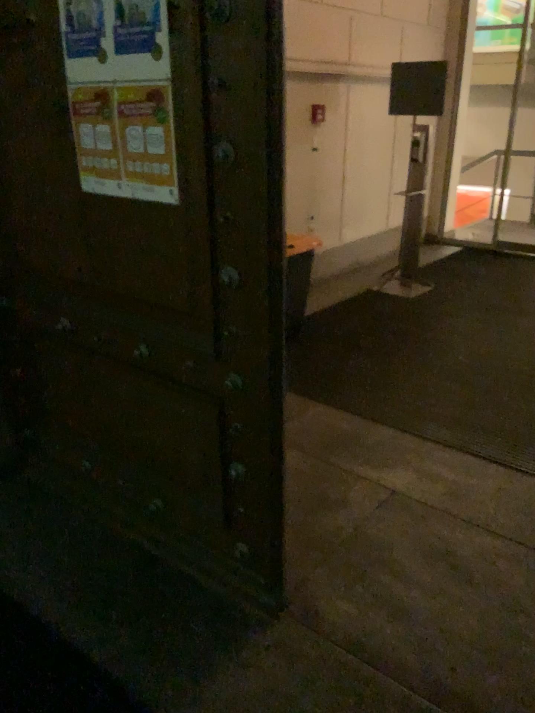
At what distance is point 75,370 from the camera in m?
2.24

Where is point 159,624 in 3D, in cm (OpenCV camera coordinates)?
(-33, 84, 182)

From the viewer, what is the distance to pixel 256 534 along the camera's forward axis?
1800 mm

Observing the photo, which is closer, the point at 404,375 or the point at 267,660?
the point at 267,660

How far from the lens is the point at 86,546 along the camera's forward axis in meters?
2.14

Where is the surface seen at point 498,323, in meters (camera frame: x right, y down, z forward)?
(1.72, -0.19, 4.41)

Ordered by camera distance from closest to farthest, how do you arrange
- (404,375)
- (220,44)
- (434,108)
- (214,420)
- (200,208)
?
(220,44)
(200,208)
(214,420)
(404,375)
(434,108)

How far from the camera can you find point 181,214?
64.1 inches

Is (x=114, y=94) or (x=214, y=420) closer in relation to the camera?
(x=114, y=94)

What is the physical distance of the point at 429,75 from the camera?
484 cm

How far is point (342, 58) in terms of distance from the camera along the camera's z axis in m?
4.93

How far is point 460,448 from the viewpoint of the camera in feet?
9.14

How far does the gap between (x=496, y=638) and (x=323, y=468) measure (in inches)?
39.5

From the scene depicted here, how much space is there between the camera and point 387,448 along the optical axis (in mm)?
2789

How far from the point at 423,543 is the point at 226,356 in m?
1.09

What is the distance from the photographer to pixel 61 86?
1.77 meters

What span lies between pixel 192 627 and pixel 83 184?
138 centimetres

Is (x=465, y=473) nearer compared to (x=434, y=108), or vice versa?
(x=465, y=473)

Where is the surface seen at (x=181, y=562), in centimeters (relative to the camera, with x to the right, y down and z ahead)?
(-29, 72, 201)

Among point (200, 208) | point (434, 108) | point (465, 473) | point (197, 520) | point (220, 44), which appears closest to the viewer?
point (220, 44)

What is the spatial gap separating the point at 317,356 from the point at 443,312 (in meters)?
1.37

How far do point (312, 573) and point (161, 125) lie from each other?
1.49 metres

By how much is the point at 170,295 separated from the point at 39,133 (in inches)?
27.7
